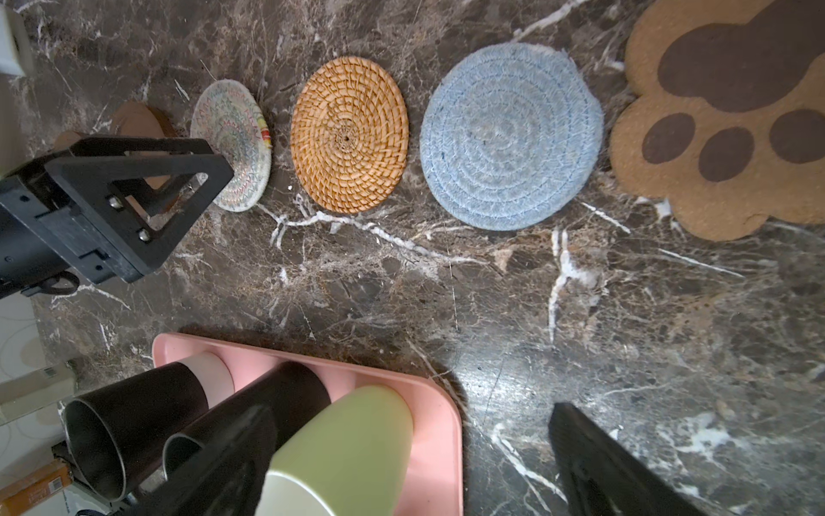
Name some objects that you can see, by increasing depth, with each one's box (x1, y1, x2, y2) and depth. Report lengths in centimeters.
- light green cup: [255, 385, 413, 516]; 16.9 cm
- multicolored round coaster: [420, 43, 603, 230]; 17.7 cm
- woven rattan coaster: [290, 57, 409, 213]; 22.0 cm
- black cup: [62, 362, 208, 501]; 22.7 cm
- pink tray: [153, 333, 463, 516]; 24.2 cm
- black cup: [163, 362, 330, 478]; 24.7 cm

